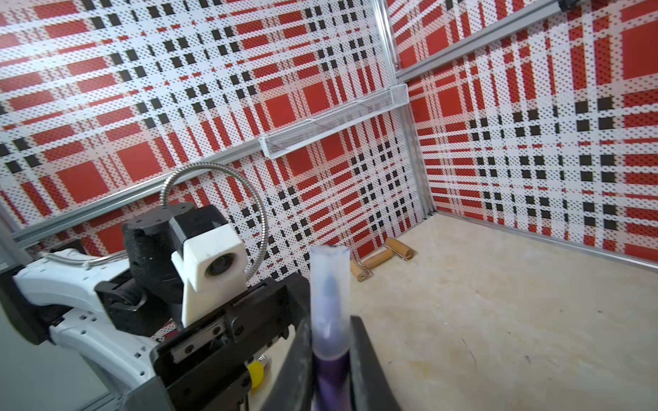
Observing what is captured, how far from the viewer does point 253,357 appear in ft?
0.707

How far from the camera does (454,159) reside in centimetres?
73.5

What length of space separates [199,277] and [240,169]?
53.9 cm

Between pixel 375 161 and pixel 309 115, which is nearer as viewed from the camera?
pixel 309 115

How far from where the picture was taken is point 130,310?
10.10 inches

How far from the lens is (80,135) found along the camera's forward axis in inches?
20.34

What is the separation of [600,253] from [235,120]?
856mm

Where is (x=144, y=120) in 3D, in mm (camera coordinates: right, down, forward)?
(-426, -184, 553)

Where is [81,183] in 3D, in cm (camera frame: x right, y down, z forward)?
(-54.5, -4.5, 53.2)

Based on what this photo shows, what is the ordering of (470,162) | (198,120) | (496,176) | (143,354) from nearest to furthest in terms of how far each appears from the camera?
(143,354) → (198,120) → (496,176) → (470,162)

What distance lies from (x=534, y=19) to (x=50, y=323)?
90.5 cm

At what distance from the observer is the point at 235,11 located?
58.3 centimetres

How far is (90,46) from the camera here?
1.633ft

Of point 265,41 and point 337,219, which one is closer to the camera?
point 265,41

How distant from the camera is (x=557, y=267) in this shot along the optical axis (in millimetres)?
480

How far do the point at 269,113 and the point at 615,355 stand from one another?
0.773 meters

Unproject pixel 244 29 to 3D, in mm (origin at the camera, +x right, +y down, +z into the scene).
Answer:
(-213, -414, 597)

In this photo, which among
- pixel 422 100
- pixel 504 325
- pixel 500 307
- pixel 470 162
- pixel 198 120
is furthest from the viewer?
pixel 422 100

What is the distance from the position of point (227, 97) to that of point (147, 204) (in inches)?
12.25

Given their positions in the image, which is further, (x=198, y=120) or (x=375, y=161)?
(x=375, y=161)

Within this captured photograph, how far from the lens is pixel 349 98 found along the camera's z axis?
733mm

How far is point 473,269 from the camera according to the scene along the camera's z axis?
1.818 ft

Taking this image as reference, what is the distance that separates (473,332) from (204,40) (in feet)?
2.678
